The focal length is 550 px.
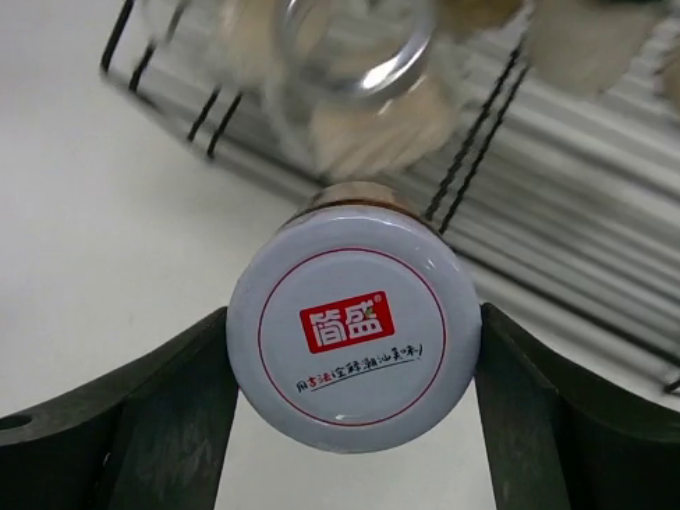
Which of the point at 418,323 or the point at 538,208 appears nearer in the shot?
the point at 418,323

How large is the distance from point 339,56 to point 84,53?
40.4 cm

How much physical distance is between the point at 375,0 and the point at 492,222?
0.256m

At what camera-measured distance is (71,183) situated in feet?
1.693

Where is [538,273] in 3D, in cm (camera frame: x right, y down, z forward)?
(16.0, 1.5, 43.5)

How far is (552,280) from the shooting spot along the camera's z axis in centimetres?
43.2

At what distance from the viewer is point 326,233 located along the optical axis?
0.122 m

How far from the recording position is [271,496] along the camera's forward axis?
17.58 inches

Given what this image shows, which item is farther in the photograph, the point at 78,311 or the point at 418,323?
the point at 78,311

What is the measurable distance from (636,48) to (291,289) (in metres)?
0.234

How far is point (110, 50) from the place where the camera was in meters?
0.335

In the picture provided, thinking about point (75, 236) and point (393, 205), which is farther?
point (75, 236)

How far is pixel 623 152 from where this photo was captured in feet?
1.428

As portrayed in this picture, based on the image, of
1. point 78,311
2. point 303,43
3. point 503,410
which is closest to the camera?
point 503,410

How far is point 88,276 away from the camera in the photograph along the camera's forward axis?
0.500 meters

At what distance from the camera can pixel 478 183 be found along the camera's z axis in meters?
0.449

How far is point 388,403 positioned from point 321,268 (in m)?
0.037

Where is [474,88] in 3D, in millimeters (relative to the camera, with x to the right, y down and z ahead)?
(115, -143, 462)

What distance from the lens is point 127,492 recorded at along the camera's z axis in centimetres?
8.3

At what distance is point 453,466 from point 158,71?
0.432 meters

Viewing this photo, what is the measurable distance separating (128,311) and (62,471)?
1.474 ft

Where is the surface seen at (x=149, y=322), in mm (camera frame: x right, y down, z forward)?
(-162, 58, 485)

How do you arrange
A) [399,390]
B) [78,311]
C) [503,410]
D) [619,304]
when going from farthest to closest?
[78,311] > [619,304] > [399,390] > [503,410]
